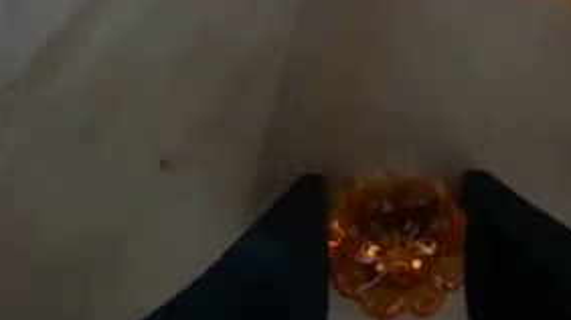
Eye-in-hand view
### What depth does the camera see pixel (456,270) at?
Close to 4.0 in.

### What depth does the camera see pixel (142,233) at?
Close to 4.2 in.

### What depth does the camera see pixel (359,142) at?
Close to 4.0 in.

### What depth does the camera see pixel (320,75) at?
Close to 3.8 in.

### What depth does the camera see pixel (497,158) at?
Close to 3.9 in.

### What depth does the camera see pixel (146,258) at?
Close to 4.3 in.

